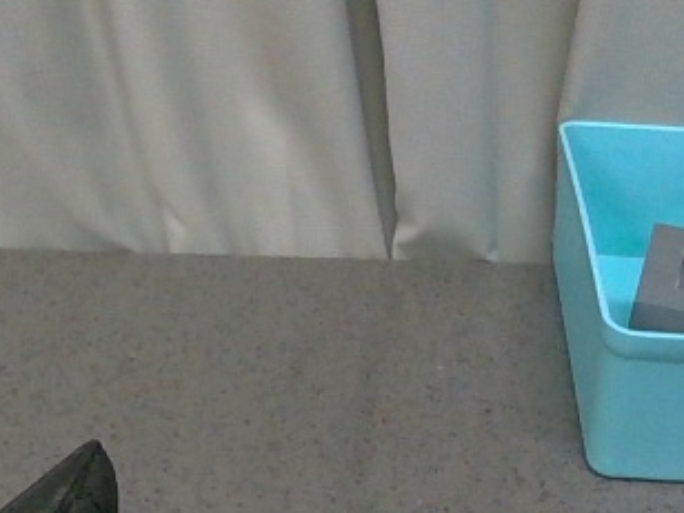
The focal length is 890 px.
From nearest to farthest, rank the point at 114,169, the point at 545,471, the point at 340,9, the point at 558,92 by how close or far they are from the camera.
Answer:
the point at 545,471 < the point at 340,9 < the point at 558,92 < the point at 114,169

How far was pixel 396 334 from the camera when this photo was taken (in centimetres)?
56.9

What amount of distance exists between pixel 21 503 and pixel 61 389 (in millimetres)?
462

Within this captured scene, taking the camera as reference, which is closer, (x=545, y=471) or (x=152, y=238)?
(x=545, y=471)

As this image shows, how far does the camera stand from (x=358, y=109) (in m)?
0.587

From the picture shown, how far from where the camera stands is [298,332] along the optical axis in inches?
22.53

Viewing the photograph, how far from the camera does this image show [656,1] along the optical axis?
53.7 cm

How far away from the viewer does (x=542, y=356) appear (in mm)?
546

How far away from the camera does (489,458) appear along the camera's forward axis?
1.543 ft

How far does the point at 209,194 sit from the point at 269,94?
0.088 meters

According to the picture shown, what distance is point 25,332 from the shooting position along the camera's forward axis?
0.574m

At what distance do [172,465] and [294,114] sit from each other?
0.250m

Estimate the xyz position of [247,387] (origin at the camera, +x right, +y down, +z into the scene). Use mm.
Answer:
(-55, 78, 524)

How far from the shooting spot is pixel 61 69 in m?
0.596

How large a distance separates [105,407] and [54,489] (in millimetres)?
441

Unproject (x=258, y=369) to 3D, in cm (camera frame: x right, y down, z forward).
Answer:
(-5.0, 6.9, 53.8)

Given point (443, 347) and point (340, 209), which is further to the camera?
point (340, 209)

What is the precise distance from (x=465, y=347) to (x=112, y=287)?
0.246 meters

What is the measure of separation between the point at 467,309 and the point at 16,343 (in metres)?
0.290

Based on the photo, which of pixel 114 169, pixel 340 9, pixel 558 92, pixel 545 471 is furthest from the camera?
pixel 114 169

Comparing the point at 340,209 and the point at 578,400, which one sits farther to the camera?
the point at 340,209

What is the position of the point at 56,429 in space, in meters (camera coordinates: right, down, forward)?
(-0.158, 0.096, 0.495)

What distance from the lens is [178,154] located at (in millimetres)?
626
